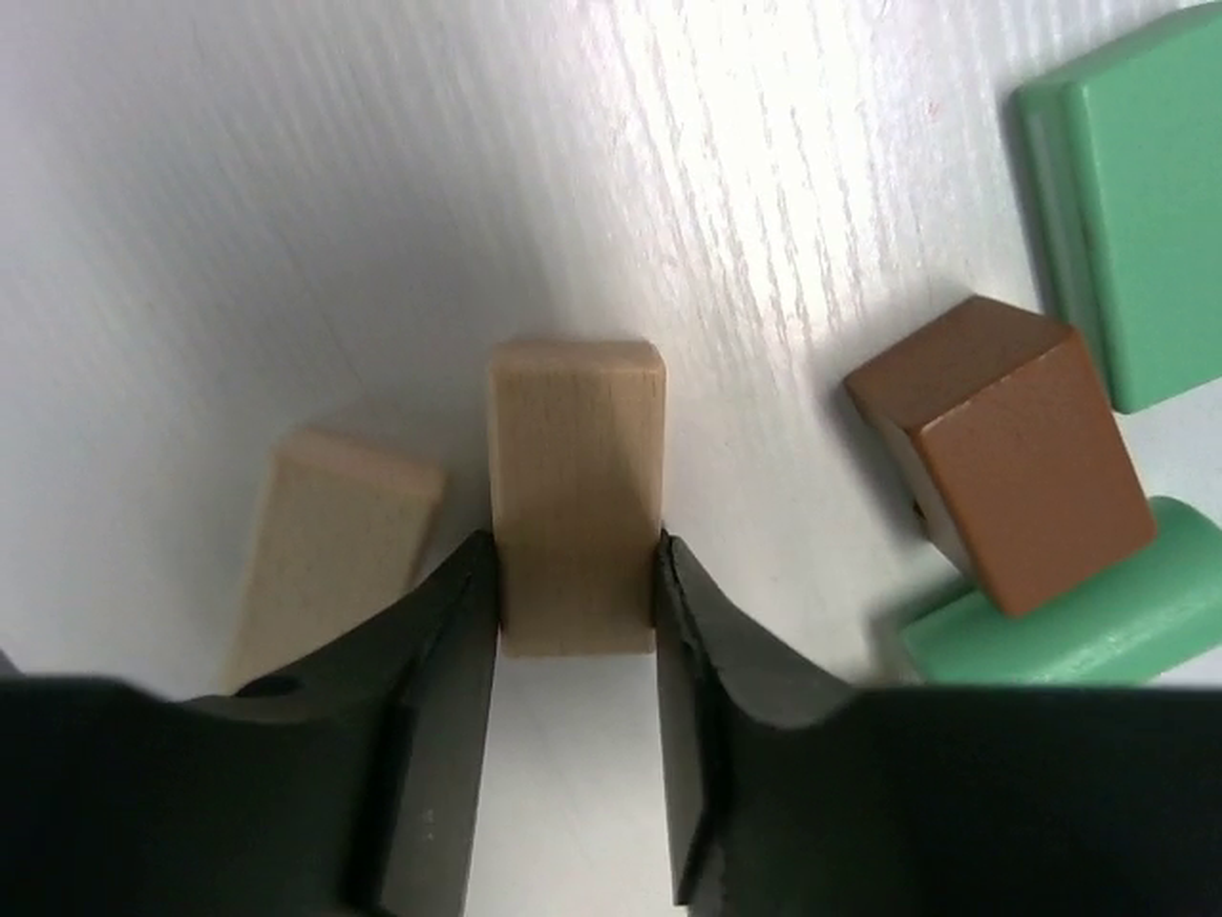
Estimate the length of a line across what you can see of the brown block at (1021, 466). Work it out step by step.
True size ≈ 5.2 cm
Edge pixels: (939, 318), (1083, 577)
Size in pixels = √((1083 − 939)² + (577 − 318)²) = 296 px
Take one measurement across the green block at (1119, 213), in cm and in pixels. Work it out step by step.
True size ≈ 6.0 cm
Edge pixels: (1119, 41), (1119, 409)
Size in pixels = 409 − 41 = 368 px
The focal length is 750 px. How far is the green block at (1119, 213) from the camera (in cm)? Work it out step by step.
Distance from the camera = focal length × true size ÷ size in pixels = 750 × 6.0 ÷ 368 = 12.2 cm
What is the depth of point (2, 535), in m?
0.141
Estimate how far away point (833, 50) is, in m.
0.120
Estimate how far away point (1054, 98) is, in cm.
11.6
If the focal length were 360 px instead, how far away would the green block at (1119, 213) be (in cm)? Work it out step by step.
Distance from the camera = focal length × true size ÷ size in pixels = 360 × 6.0 ÷ 368 = 5.9 cm
